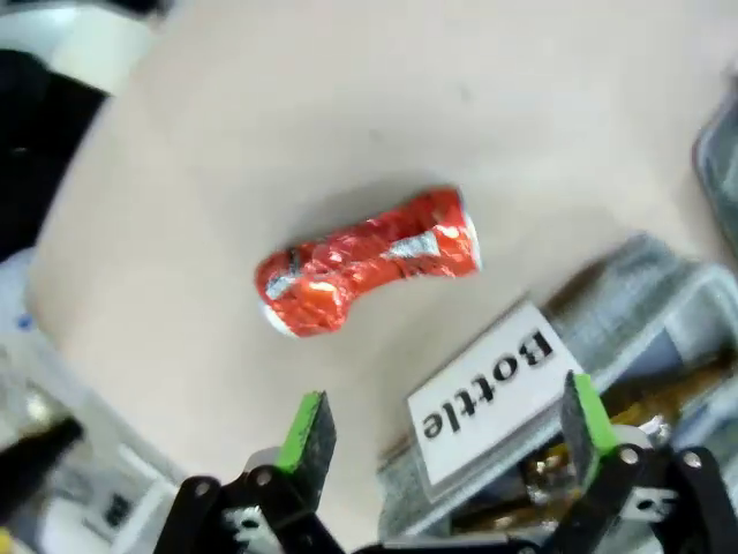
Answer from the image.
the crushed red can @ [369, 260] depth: 22.0 cm.
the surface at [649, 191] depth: 23.3 cm.
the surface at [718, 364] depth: 23.3 cm.
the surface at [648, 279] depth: 20.2 cm.
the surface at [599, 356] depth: 19.7 cm.
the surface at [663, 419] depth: 23.1 cm.
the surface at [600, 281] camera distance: 23.3 cm.
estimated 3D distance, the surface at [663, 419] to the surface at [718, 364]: 6.8 cm.
